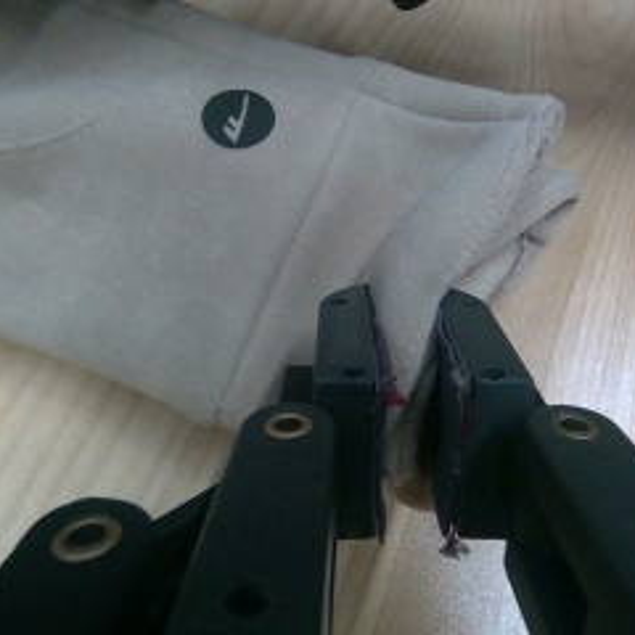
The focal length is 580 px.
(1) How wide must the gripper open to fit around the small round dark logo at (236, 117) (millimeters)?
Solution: 17 mm
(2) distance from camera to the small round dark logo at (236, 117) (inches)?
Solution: 5.4 in
